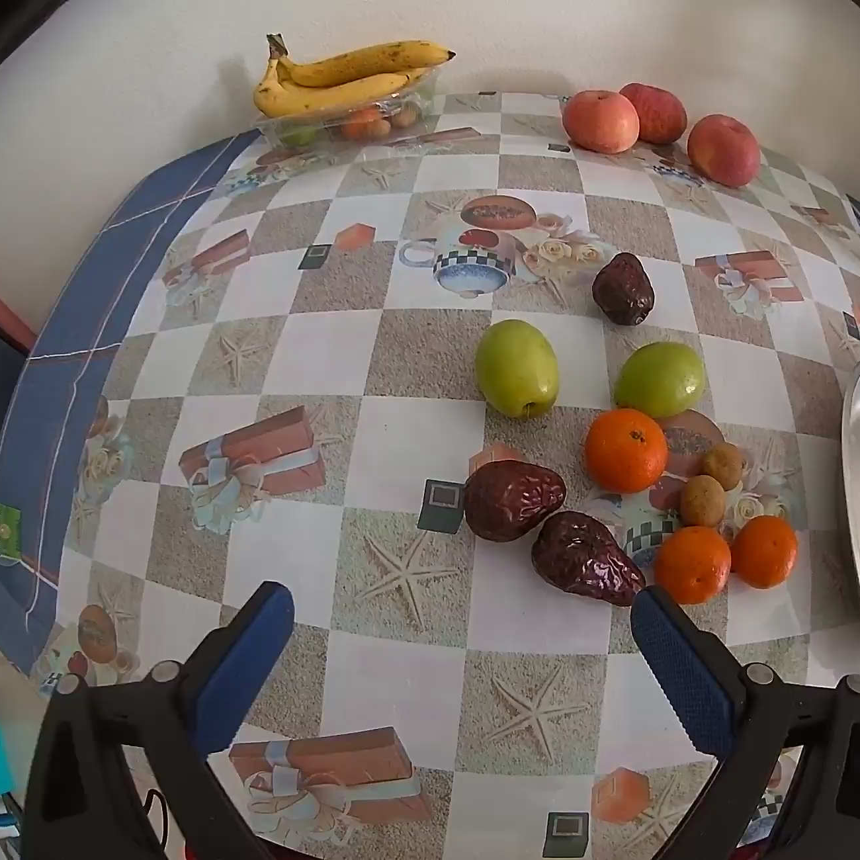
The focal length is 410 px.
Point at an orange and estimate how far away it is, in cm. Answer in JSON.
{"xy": [626, 449], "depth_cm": 16.0}
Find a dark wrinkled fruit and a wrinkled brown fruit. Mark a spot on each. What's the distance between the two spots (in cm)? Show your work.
Dark wrinkled fruit: pixel (578, 556), depth ≈ 14.8 cm
Wrinkled brown fruit: pixel (622, 291), depth ≈ 18.7 cm
Difference in the image plane ≈ 13.2 cm
Depth difference = 18.7 - 14.8 = 3.9 cm
Straight-line distance = √(difference in the image plane² + depth difference²) = √(13.2² + 3.9²) = 13.8 cm
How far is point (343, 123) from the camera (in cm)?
27.9
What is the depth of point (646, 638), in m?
0.096
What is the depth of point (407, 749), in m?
0.152
